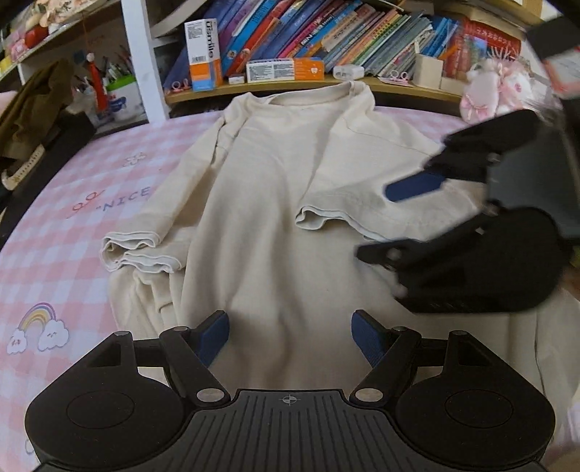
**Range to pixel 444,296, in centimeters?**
It's about 11 cm away.

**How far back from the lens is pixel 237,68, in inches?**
It's 18 in away.

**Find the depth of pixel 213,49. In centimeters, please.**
Approximately 38 cm.

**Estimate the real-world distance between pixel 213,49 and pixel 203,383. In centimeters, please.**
About 52 cm.

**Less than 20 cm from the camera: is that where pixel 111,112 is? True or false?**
False

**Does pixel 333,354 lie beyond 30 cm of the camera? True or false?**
False

